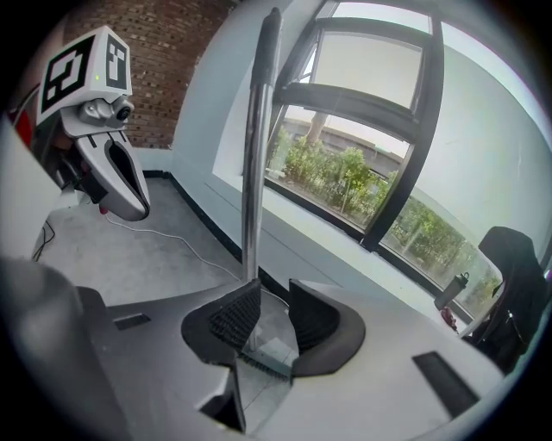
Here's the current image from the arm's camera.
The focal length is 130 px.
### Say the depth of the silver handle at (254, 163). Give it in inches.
4 in

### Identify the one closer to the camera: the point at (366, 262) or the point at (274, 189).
the point at (366, 262)

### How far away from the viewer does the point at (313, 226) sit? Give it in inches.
23 in

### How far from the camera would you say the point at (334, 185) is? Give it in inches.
28 in

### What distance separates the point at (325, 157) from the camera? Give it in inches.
28 in

